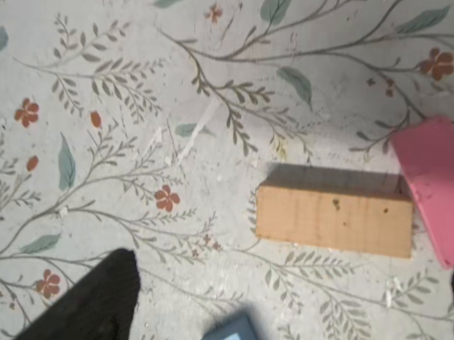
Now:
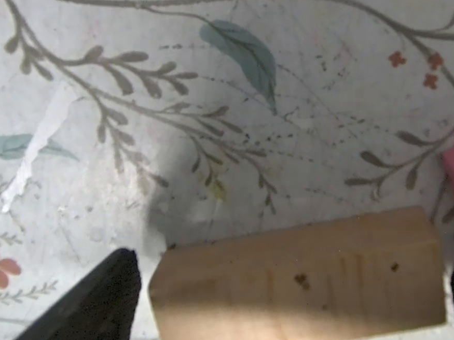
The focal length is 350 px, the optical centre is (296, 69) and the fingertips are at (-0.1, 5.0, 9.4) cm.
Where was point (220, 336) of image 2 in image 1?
[286, 225]
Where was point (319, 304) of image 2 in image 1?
[342, 221]
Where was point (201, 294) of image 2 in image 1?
[282, 198]
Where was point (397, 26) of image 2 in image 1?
[369, 66]
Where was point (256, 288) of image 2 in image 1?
[311, 202]
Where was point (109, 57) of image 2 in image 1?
[235, 85]
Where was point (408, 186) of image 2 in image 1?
[384, 152]
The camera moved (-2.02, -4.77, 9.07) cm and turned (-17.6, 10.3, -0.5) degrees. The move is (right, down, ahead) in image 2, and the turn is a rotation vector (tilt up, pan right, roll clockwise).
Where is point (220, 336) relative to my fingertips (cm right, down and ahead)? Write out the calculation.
Same point in image 1: (286, 225)
Lens distortion: small
With the camera's turn undone = (286, 225) rotated by (17.6, -10.3, 0.5) degrees = (224, 110)
Disparity in y = 110 − 336 = -226 px
Pixels from centre = 110 − 69 = 41 px
Depth = (focal length × move down − pixels from centre × move ahead) / disparity = (350 × (-4.77) − 41 × 9.07) / (-226) = (-1669.5 − 371.87) / (-226) = -2041.37 / (-226) = 9.0 cm
Right of the camera ≈ -2.0 cm
Down from the camera ≈ 6.5 cm
Offset = (right, down, depth) − fingertips = (-2.0, 6.5, 9.0) − (-0.1, 5.0, 9.4) = (-1.9, 1.5, -0.4) cm
Between the fingers? maybe
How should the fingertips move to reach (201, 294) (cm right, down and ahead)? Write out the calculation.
Same point in image 1: (282, 198)
Lens distortion: small
With the camera's turn undone = (282, 198) rotated by (17.6, -10.3, 0.5) degrees = (220, 86)
Disparity in y = 86 − 294 = -208 px
Pixels from centre = 86 − 69 = 17 px
Depth = (focal length × move down − pixels from centre × move ahead) / disparity = (350 × (-4.77) − 17 × 9.07) / (-208) = (-1669.5 − 154.19) / (-208) = -1823.69 / (-208) = 8.8 cm
Right of the camera ≈ -2.4 cm
Down from the camera ≈ 5.3 cm
Offset = (right, down, depth) − fingertips = (-2.4, 5.3, 8.8) − (-0.1, 5.0, 9.4) = (-2.3, 0.3, -0.6) cm
Between the fingers? maybe
